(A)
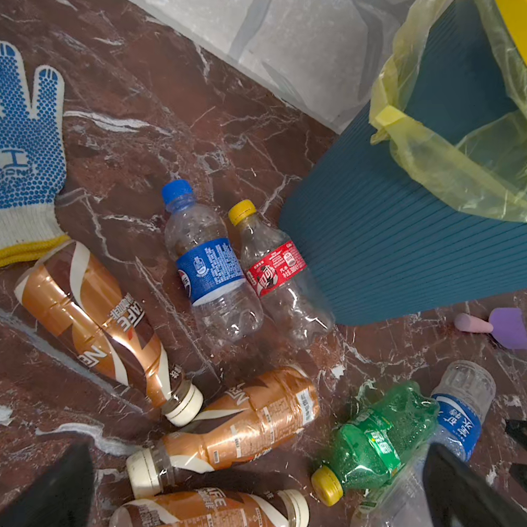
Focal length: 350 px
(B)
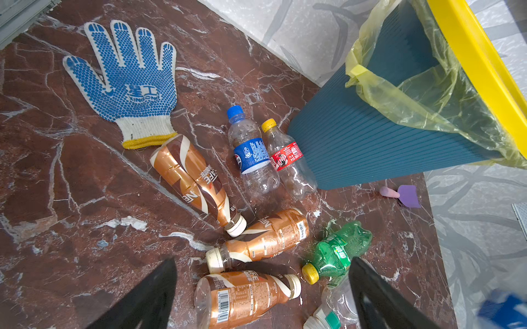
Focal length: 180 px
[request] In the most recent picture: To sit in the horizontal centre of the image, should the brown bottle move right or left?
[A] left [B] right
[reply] [B]
